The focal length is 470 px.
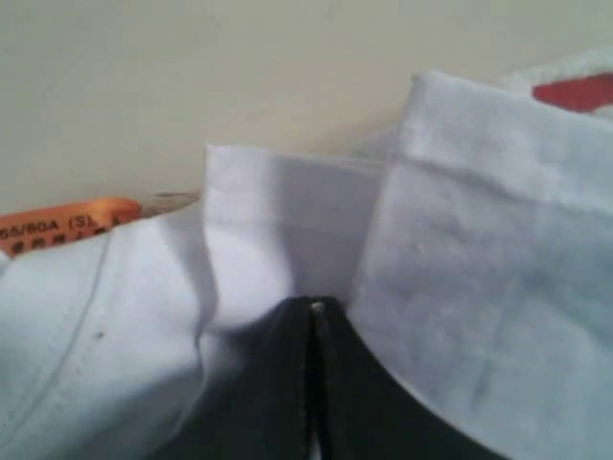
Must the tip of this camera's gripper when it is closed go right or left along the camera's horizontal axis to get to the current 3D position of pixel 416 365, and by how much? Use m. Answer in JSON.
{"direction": "right", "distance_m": 0.025}

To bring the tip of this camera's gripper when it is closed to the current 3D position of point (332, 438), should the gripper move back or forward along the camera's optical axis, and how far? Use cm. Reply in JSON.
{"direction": "back", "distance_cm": 5.7}

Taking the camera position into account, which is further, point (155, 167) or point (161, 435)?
point (155, 167)

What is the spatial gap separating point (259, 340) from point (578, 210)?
0.289ft

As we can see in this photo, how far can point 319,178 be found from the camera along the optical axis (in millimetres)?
120

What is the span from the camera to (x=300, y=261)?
11.8 centimetres

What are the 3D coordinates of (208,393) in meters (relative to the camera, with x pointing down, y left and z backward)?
(0.043, 0.022, -0.111)

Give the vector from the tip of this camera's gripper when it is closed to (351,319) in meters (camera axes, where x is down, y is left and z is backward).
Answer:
(-0.005, -0.010, 0.004)

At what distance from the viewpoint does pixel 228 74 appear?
0.15 metres

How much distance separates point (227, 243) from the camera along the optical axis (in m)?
0.12

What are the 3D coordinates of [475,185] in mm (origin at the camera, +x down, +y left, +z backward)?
(-6, -44, -123)

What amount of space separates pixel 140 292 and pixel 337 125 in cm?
7.9

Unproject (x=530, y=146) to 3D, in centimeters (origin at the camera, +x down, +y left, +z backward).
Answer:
(-1.6, -5.9, -12.5)

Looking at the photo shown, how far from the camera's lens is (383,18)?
0.16 meters

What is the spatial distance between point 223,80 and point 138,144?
0.03 metres

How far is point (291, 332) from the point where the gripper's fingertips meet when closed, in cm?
2.4

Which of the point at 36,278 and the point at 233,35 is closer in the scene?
the point at 36,278

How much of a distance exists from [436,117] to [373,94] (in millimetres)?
36

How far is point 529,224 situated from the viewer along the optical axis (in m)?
0.12

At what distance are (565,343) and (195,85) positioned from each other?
128 millimetres

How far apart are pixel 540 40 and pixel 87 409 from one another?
0.572ft

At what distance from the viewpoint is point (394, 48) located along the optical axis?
6.29 inches

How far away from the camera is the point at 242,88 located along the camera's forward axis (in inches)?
6.00

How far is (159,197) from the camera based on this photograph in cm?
14.1
